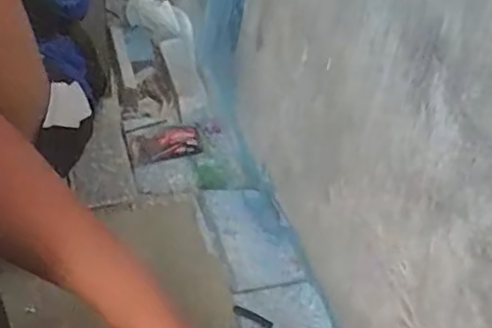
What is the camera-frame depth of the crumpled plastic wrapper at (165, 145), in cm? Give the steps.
Edge pixels: (130, 150), (199, 136)
Physical span across the line of sight ≈ 13.5 cm
Span in the image = sqrt((199 - 130)^2 + (150 - 136)^2) = 70 px
Focal length ≈ 590 px
Distance = focal length * physical span / span in the image = 590 * 13.5 / 70 = 113.8 cm
